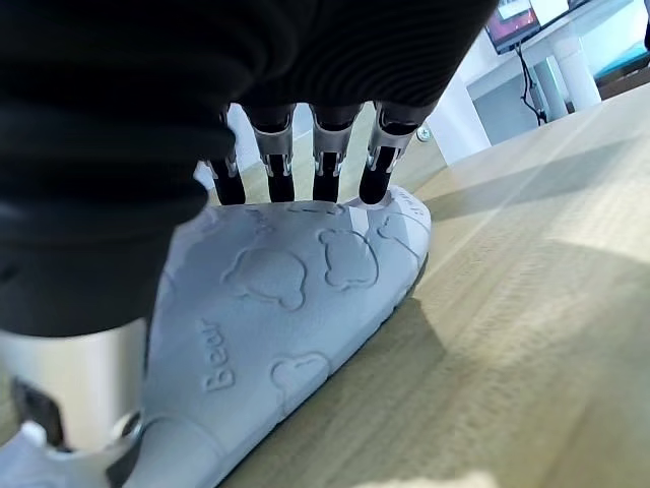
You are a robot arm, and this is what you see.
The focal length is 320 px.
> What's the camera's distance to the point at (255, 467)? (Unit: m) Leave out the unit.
0.086
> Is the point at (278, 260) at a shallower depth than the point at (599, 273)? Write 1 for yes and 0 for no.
0
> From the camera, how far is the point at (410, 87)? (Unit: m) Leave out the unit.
0.083
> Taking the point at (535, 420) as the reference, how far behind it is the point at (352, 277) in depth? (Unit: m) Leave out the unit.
0.057
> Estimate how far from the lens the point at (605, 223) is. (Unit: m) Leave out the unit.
0.092
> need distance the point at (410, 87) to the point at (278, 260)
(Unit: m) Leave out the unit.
0.066
